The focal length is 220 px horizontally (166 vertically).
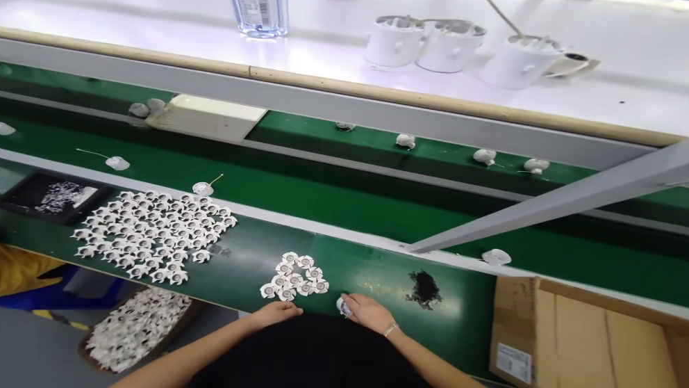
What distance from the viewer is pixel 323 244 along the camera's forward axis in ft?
1.961

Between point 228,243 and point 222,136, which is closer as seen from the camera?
point 228,243

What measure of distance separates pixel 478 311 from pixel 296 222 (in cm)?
55.9

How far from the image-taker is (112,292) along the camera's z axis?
2.926 ft

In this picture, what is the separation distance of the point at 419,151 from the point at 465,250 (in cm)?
52.7

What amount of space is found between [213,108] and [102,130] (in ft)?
1.345

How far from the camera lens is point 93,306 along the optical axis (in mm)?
889

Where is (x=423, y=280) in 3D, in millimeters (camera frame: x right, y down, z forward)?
(205, 307, 599)

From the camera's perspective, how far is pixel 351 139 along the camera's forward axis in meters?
0.914

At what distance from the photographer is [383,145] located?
0.917 metres

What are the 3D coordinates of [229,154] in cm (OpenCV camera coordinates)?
(-42.4, -19.2, 74.7)

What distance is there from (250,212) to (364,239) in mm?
351

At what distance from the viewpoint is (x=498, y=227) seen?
379 millimetres

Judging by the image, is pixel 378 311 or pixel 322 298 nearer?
pixel 378 311

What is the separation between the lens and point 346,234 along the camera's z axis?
0.625m

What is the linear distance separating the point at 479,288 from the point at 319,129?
0.870 m

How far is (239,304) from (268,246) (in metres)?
0.190

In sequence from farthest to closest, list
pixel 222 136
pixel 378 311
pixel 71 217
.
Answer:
1. pixel 222 136
2. pixel 71 217
3. pixel 378 311

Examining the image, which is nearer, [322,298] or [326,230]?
[322,298]

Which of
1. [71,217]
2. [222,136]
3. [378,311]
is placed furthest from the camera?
[222,136]

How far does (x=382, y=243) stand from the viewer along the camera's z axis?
631mm

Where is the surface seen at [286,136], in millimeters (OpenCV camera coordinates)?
(-247, -318, 889)

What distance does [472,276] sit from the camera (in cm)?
63.5
